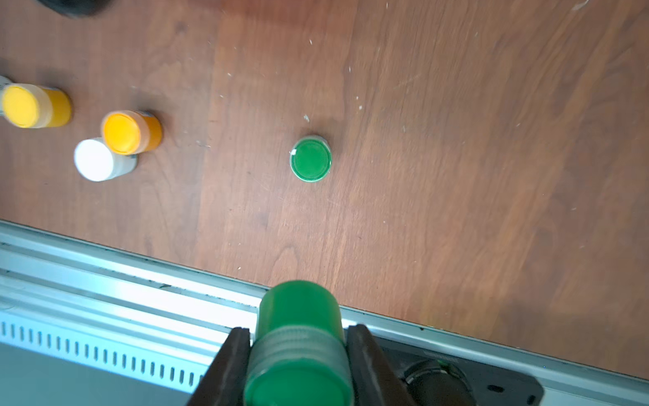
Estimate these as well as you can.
Is the green-topped jar at (x=299, y=402) nearer the camera than the point at (x=187, y=183) is? Reply YES or NO.
YES
Is the point at (x=589, y=395) nearer the camera than the point at (x=471, y=41) is? Reply YES or NO.
NO
Is the point at (x=258, y=19) nearer the camera than the point at (x=412, y=356) is? Reply YES or NO.
YES
Range to the point at (x=586, y=230)? Measure in cm.
26.5 centimeters
How far away does the point at (x=371, y=204) sit from the point where this was shot? Measure in cm.
26.0 centimeters
